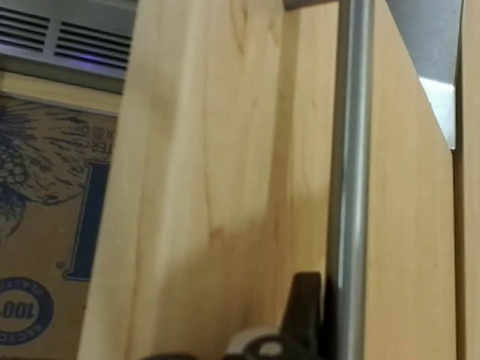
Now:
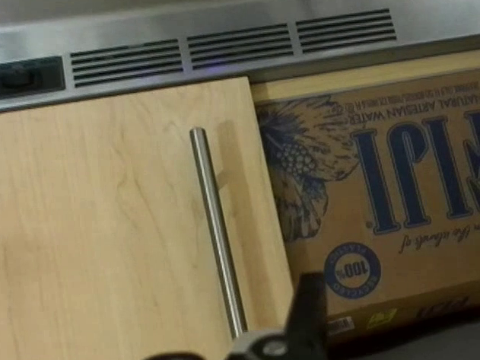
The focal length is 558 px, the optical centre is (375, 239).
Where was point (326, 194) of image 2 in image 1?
[22, 215]
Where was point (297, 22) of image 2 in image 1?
[63, 22]
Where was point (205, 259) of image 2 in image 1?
out of view
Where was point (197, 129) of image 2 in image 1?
out of view
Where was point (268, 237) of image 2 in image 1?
out of view
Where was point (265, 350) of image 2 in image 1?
on the gripper
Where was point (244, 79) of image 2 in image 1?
out of view
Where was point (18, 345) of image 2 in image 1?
out of view
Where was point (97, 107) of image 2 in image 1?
out of view
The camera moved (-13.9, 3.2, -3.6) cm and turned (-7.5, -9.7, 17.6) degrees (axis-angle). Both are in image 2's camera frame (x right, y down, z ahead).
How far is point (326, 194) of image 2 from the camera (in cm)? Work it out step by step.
Match in image 1: (22, 215)
Lens distortion: small
Corrected for the turn = (22, 215) rotated by (7.5, 9.7, -17.6) degrees = (139, 233)
Disparity in x = 139 − 326 = -187 px
Pixels from centre = 139 − 375 = -236 px
Depth = (focal length × move right − pixels from centre × move ahead) / disparity = (558 × (-13.9) − (-236) × (-3.6)) / (-187) = (-7756.2 − 849.6) / (-187) = -8605.8 / (-187) = 46.0 cm
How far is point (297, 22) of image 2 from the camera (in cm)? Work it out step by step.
Match in image 1: (63, 22)
Lens distortion: small
Corrected for the turn = (63, 22) rotated by (7.5, 9.7, -17.6) degrees = (107, 46)
Disparity in x = 107 − 297 = -190 px
Pixels from centre = 107 − 375 = -268 px
Depth = (focal length × move right − pixels from centre × move ahead) / disparity = (558 × (-13.9) − (-268) × (-3.6)) / (-190) = (-7756.2 − 964.8) / (-190) = -8721 / (-190) = 45.9 cm
